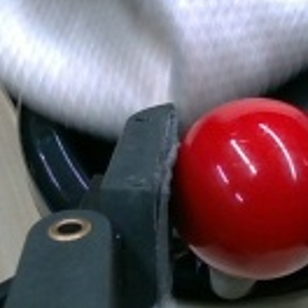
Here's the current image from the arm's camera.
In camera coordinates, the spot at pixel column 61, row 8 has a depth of 15 centimeters.
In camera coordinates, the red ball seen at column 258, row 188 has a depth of 8 centimeters.
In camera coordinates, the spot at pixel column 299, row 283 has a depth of 10 centimeters.
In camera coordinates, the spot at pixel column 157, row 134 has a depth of 9 centimeters.
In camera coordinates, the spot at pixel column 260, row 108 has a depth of 9 centimeters.
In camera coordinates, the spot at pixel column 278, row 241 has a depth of 8 centimeters.
